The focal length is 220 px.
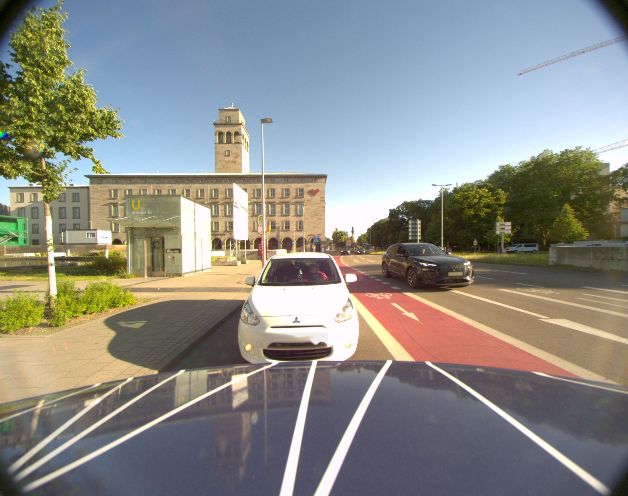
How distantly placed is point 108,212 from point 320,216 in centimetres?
5297

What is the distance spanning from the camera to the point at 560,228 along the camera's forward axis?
26.9m

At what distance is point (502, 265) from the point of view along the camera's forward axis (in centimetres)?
1527

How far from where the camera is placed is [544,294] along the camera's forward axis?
6.95 metres

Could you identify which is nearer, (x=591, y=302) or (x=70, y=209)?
(x=591, y=302)

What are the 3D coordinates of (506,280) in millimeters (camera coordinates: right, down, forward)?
(8409, 1295, 9672)

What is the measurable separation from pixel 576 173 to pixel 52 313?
8558 centimetres

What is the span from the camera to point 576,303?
585cm

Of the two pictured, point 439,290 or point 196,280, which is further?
point 196,280

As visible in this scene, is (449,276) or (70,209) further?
(70,209)

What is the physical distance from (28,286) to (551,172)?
8383cm

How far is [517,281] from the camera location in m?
9.30

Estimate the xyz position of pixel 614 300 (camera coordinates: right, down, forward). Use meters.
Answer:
(8.18, 1.36, 6.03)

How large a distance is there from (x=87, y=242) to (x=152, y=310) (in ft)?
185

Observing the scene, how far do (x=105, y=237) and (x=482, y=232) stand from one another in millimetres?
88838

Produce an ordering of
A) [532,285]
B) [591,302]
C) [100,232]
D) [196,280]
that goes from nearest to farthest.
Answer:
1. [591,302]
2. [532,285]
3. [196,280]
4. [100,232]

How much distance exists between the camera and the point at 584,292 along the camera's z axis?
6.94 m

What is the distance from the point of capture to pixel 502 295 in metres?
7.04

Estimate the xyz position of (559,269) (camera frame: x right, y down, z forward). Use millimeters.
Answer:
(13012, 1033, 11767)

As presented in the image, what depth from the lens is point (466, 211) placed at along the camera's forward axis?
49294 mm

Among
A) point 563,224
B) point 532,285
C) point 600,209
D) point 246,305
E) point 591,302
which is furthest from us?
point 600,209

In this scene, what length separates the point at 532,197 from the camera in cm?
5138

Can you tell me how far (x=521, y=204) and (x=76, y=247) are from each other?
99941 mm
